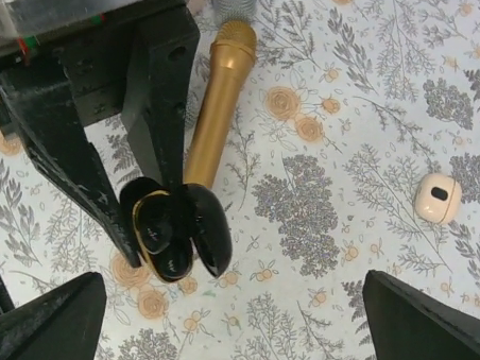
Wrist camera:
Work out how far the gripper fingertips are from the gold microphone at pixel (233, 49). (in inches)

14.4 in.

